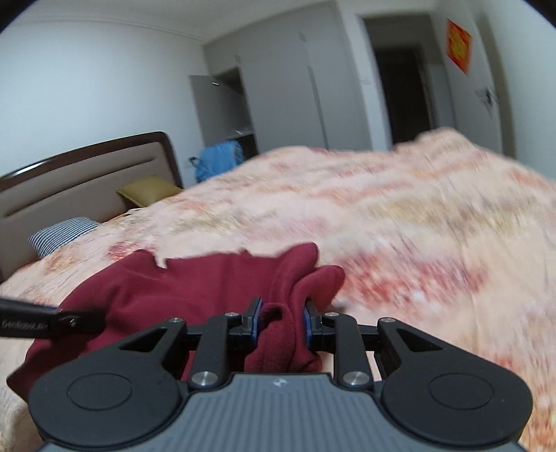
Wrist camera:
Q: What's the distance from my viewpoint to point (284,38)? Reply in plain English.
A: From where the picture was taken, point (284,38) is about 2.254 metres away.
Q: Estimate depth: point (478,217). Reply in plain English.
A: From the lens, point (478,217) is about 0.315 metres away.
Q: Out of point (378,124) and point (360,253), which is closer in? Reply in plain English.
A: Point (378,124) and point (360,253) differ in depth, and the closer of them is point (360,253).
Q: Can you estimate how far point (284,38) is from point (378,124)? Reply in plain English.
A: The vector from point (378,124) to point (284,38) has a length of 1.471 metres.
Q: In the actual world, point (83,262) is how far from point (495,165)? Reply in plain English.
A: Between point (83,262) and point (495,165), the distance is 1.139 metres.
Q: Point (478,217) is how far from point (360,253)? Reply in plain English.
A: Going straight from point (360,253) to point (478,217) covers 0.214 metres.
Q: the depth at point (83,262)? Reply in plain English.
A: In this image, the depth of point (83,262) is roughly 0.536 metres.
